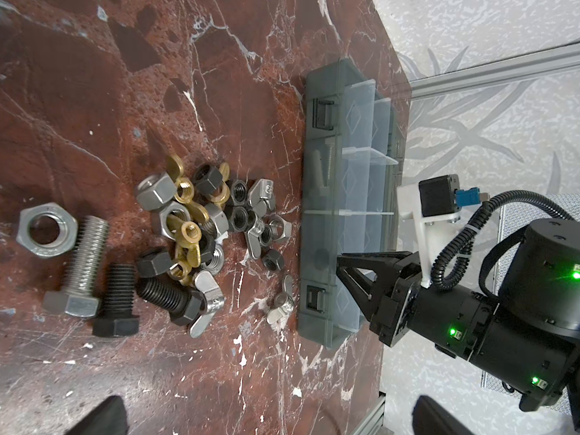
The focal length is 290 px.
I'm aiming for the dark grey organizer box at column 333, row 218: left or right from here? right
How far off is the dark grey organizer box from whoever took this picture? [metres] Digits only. 0.314
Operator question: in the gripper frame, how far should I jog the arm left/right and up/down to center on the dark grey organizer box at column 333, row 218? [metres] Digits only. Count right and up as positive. 0.069, -0.024
